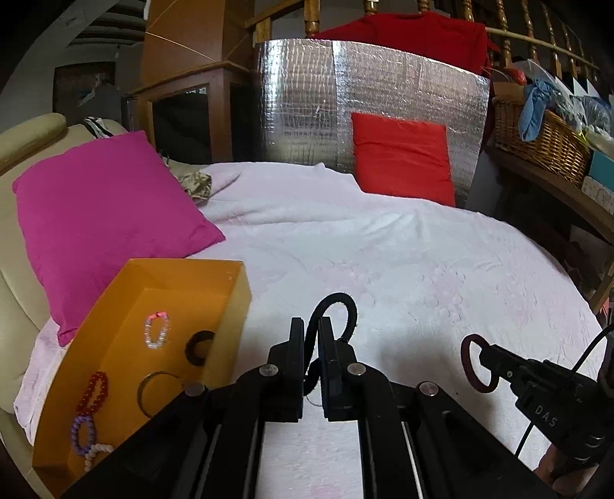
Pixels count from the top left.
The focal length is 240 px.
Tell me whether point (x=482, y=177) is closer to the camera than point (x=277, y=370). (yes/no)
no
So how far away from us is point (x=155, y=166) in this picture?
around 38.5 cm
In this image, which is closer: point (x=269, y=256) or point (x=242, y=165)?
point (x=269, y=256)
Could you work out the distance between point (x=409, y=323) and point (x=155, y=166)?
around 53.9 cm
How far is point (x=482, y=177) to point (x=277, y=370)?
around 124.4 cm
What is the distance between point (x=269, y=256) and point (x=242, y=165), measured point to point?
around 37.2 cm
